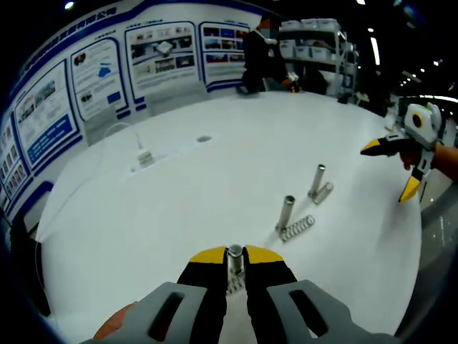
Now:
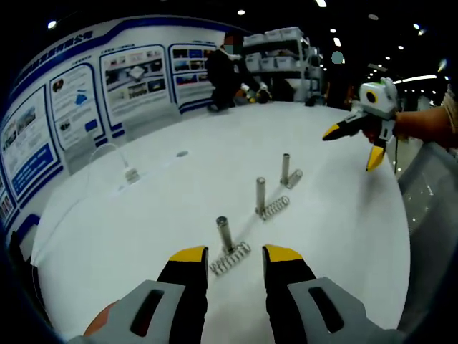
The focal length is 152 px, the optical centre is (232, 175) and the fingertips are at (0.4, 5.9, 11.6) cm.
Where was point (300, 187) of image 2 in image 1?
[328, 204]
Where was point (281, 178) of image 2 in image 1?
[310, 191]
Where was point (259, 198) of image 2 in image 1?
[283, 215]
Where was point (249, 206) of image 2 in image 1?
[270, 219]
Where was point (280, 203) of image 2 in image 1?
[304, 223]
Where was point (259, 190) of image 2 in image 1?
[286, 209]
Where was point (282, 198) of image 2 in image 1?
[307, 218]
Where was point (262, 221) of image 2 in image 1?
[281, 242]
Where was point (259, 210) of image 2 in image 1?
[280, 227]
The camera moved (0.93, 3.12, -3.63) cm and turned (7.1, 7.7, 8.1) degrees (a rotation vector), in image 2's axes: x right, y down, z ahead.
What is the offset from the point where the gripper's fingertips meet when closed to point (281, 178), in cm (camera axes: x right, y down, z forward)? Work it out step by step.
Match in image 1: (310, 191)
Lens distortion: small
Corrected for the turn = (310, 191) rotated by (-7.1, -7.7, -8.1) degrees = (289, 199)
Disparity in y = 199 - 178 = 21 px
Pixels from centre = 199 - 175 = 24 px
Depth = (focal length × move down - pixels from centre × move ahead) / disparity = (152 × 3.12 - 24 × (-3.63)) / 21 = (474.24 - (-87.12)) / 21 = 561.36 / 21 = 26.7 cm
Right of the camera ≈ 9.0 cm
Down from the camera ≈ 0.5 cm
Offset = (right, down, depth) - fingertips = (9.0, 0.5, 26.7) - (0.4, 5.9, 11.6) = (8.6, -5.4, 15.1) cm
Between the fingers? no
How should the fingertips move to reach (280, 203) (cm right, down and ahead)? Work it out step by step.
Match in image 1: (304, 223)
Lens distortion: too large to triangulate
Depth ≈ 22.7 cm
Right of the camera ≈ 7.5 cm
Down from the camera ≈ 4.3 cm
Offset = (right, down, depth) - fingertips = (7.5, 4.3, 22.7) - (0.4, 5.9, 11.6) = (7.1, -1.6, 11.1) cm
Between the fingers? no
